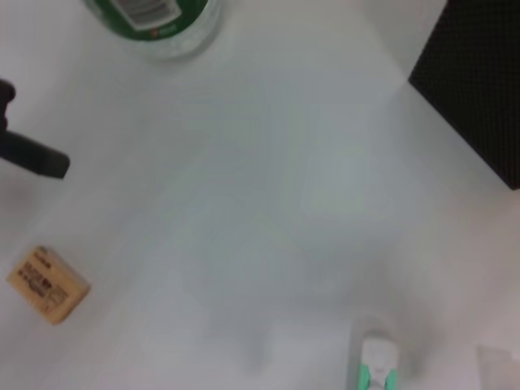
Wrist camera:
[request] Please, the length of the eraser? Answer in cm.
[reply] roughly 3.4 centimetres
